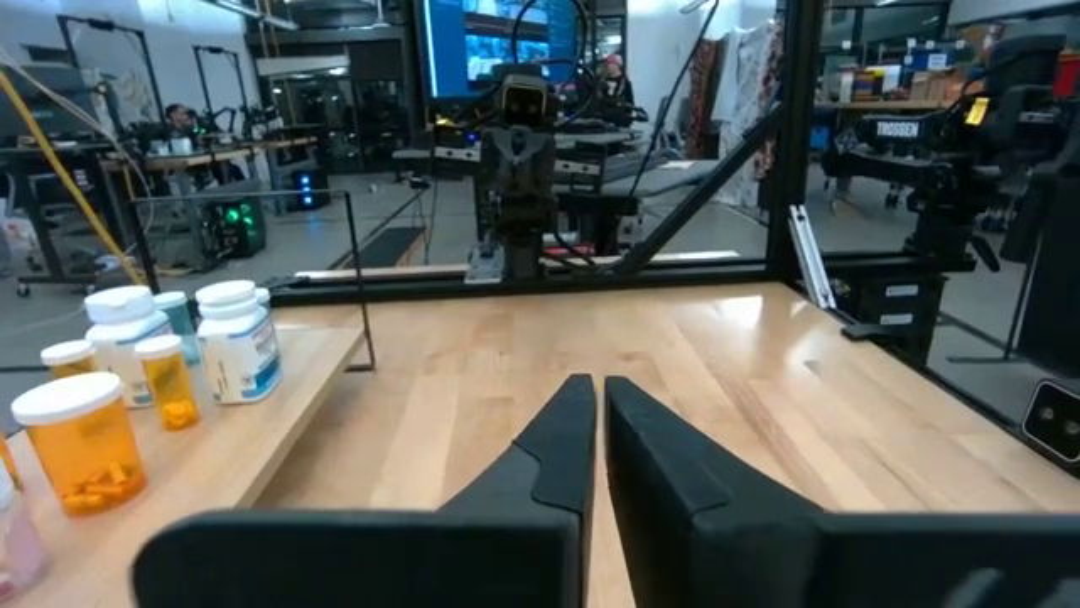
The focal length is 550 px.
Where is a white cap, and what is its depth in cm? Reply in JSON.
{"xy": [73, 396], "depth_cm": 27.7}
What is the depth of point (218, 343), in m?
0.38
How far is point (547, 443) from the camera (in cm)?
7.4
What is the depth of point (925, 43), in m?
4.19
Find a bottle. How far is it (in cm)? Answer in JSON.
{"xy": [122, 313], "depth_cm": 38.0}
